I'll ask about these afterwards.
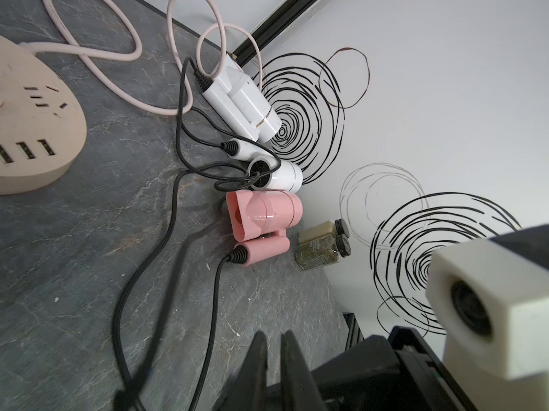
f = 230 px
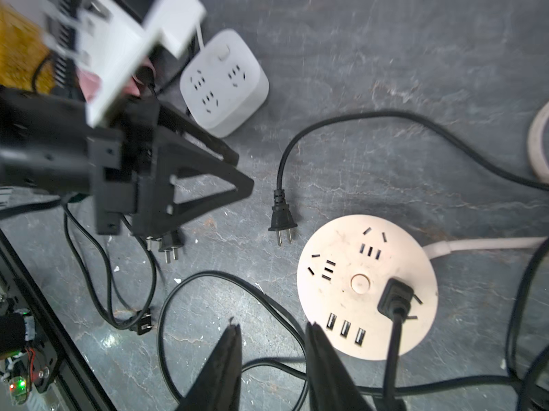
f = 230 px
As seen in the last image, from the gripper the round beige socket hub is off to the right.
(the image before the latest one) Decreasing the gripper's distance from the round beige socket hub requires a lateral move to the left.
